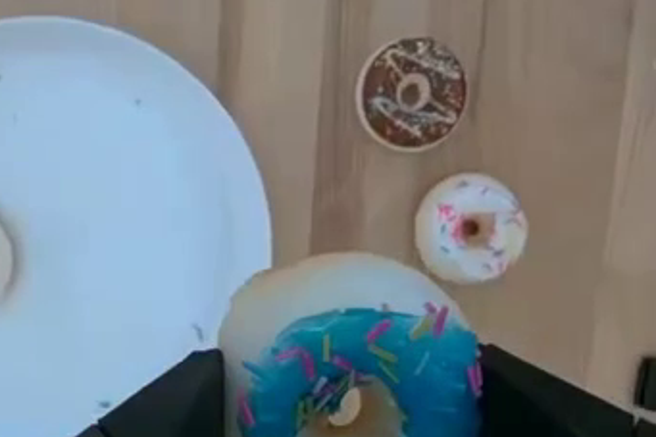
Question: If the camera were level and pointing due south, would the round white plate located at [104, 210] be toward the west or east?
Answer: East.

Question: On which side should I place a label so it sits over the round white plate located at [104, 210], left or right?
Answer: Left.

